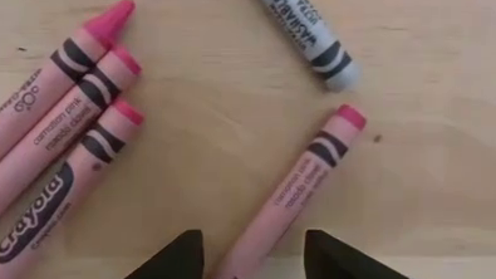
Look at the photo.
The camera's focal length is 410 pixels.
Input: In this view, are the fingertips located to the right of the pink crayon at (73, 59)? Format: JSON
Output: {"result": true}
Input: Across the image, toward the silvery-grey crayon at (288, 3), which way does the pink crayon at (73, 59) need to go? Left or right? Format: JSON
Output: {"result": "right"}
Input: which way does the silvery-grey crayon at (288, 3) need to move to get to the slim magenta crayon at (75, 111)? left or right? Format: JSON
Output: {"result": "left"}
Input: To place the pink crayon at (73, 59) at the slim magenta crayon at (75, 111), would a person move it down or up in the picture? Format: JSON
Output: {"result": "down"}
